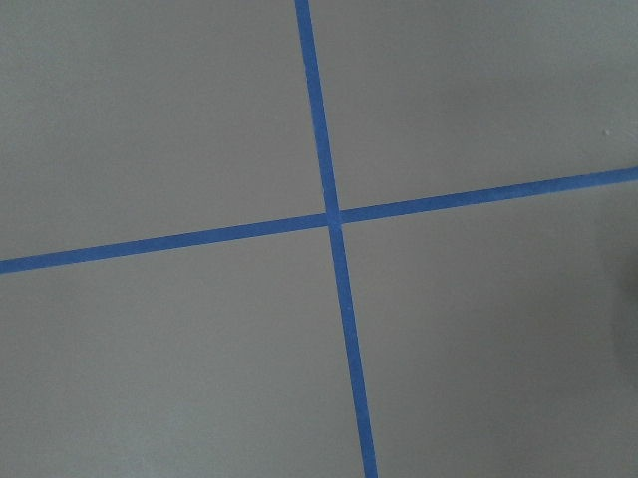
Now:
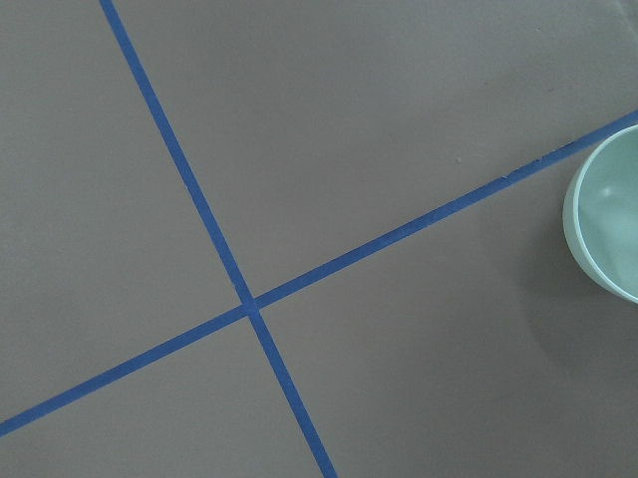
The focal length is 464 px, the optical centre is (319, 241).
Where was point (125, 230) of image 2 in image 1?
[226, 95]
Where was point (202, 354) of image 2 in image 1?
[270, 250]
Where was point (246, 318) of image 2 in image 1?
[326, 228]
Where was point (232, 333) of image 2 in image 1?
[307, 238]
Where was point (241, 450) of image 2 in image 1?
[281, 356]
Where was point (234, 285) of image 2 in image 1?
[324, 190]
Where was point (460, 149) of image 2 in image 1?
[612, 121]
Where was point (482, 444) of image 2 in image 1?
[520, 427]
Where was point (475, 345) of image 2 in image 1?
[549, 330]
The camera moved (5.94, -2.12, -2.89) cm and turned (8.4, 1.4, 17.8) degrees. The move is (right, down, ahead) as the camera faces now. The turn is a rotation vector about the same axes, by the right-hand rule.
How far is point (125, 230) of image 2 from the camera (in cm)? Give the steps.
Same point in image 1: (226, 95)
Lens distortion: small
Corrected for the turn = (226, 95) rotated by (-8.4, -1.4, -17.8) degrees = (188, 201)
Disparity in x = 188 - 125 = 63 px
Pixels from centre = 188 - 319 = -131 px
Depth = (focal length × move right - pixels from centre × move ahead) / disparity = (464 × 5.94 - (-131) × (-2.89)) / 63 = (2756.16 - 378.59) / 63 = 2377.57 / 63 = 37.7 cm
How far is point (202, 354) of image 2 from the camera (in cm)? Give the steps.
Same point in image 1: (270, 250)
Lens distortion: small
Corrected for the turn = (270, 250) rotated by (-8.4, -1.4, -17.8) degrees = (274, 334)
Disparity in x = 274 - 202 = 72 px
Pixels from centre = 274 - 319 = -45 px
Depth = (focal length × move right - pixels from centre × move ahead) / disparity = (464 × 5.94 - (-45) × (-2.89)) / 72 = (2756.16 - 130.05) / 72 = 2626.11 / 72 = 36.5 cm
